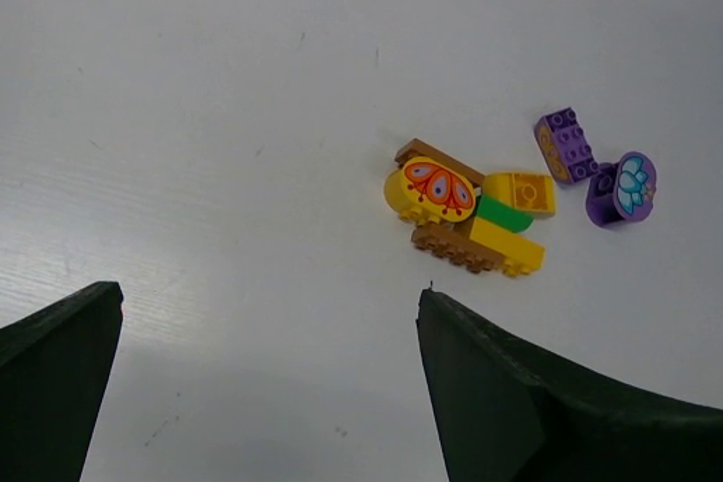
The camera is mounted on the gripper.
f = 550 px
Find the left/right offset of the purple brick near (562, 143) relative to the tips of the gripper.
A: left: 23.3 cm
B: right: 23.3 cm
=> B
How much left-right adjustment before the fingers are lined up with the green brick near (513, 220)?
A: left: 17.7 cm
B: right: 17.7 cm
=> B
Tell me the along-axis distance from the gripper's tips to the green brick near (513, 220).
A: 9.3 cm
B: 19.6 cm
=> B
